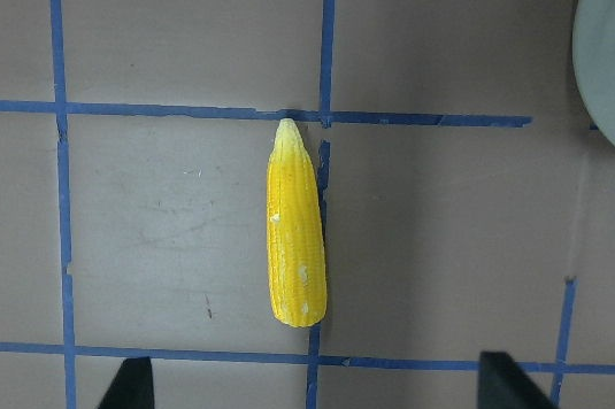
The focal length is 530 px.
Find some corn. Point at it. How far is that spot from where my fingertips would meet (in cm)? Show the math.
Where the fingertips would meet: pixel (311, 367), depth ≈ 16.0 cm
Corn: pixel (296, 255), depth ≈ 45.1 cm
Ahead = object depth - fingertip depth = 45.1 - 16.0 = 29.1 cm
Right of the fingertips ≈ 0.9 cm
Down from the fingertips ≈ 1.1 cm
Distance = √(ahead² + right² + down²) = √(29.1² + 0.9² + 1.1²) = 29.1 cm
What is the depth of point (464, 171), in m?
0.485
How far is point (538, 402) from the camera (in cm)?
11.6
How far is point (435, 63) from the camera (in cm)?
46.7
